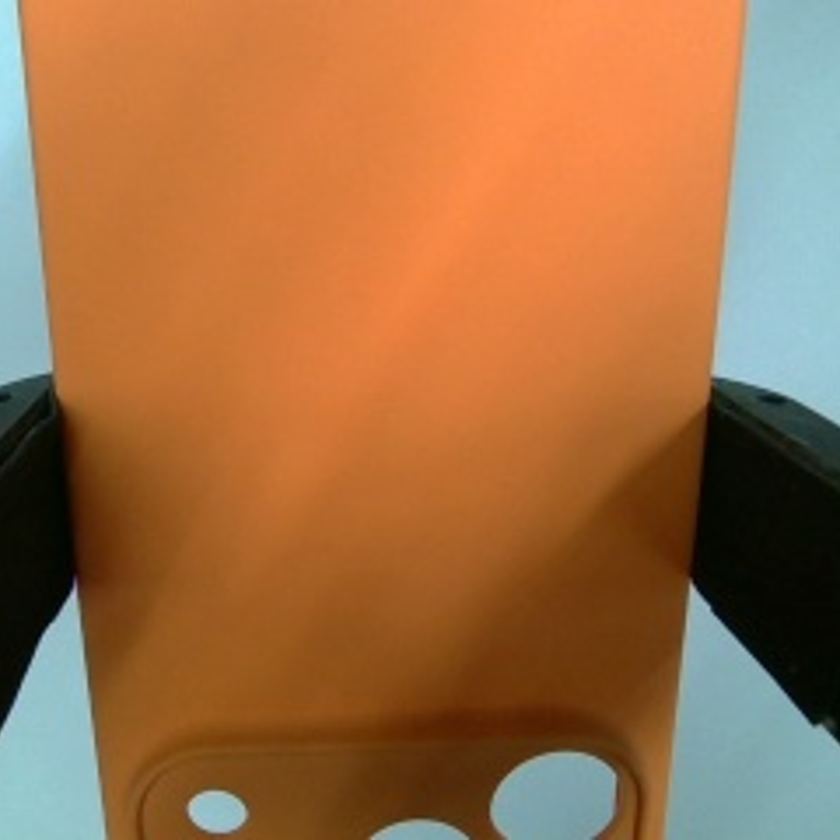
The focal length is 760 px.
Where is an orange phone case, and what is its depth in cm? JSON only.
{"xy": [383, 197], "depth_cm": 8.0}
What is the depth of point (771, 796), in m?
0.219
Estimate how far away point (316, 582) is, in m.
0.090
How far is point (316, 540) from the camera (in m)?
0.089
